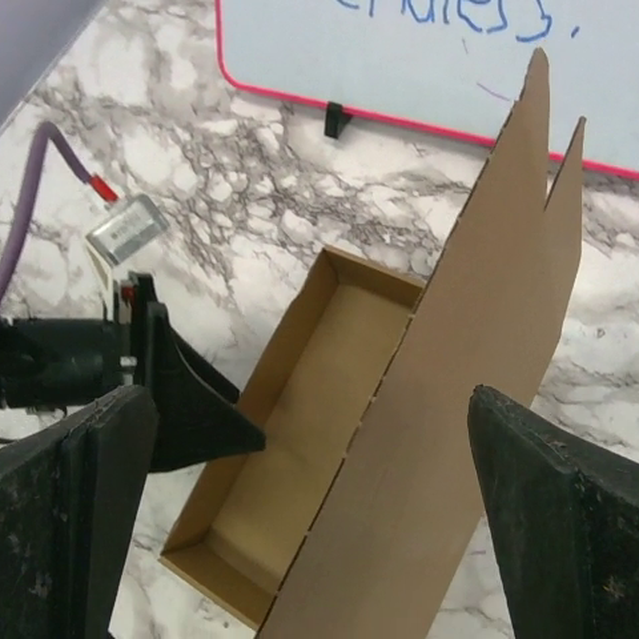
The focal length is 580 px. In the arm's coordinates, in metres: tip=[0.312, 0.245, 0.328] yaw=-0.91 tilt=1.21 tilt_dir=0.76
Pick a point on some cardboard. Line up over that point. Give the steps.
Cardboard: at (292, 515)
Going straight down, the gripper lands at: (424, 475)
Gap right in the image ≈ -0.104 m
Gap up in the image ≈ -0.029 m
Image right, in the arm's axes = (cos(yaw), sin(yaw)) = (cos(-0.91), sin(-0.91)) = (0.614, -0.790)
Image up, in the arm's axes = (-sin(yaw), cos(yaw)) = (0.790, 0.614)
Move = gap right × image right + gap up × image up = -0.104 × (0.614, -0.790) + (-0.029) × (0.790, 0.614) = (-0.087, 0.064) m
Target = tip + move = (0.312, 0.245) + (-0.087, 0.064) = (0.225, 0.309) m
Distance to move = √((-0.087)² + 0.064²) = 0.108 m
Lined up to begin with (within 0.02 m)? 0.108 ≥ 0.02, so no
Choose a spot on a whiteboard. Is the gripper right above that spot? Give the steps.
Whiteboard: at (418, 63)
Going straight down, the gripper lands at: (424, 475)
Gap right in the image ≈ 0.020 m
Gap up in the image ≈ 0.314 m
Image right, in the arm's axes = (cos(yaw), sin(yaw)) = (cos(-0.91), sin(-0.91)) = (0.614, -0.790)
Image up, in the arm's axes = (-sin(yaw), cos(yaw)) = (0.790, 0.614)
Move = gap right × image right + gap up × image up = 0.020 × (0.614, -0.790) + 0.314 × (0.790, 0.614) = (0.260, 0.177) m
Target = tip + move = (0.312, 0.245) + (0.260, 0.177) = (0.572, 0.422) m
Distance to move = √(0.260² + 0.177²) = 0.315 m
Lined up (within 0.02 m)? 0.315 ≥ 0.02, so no
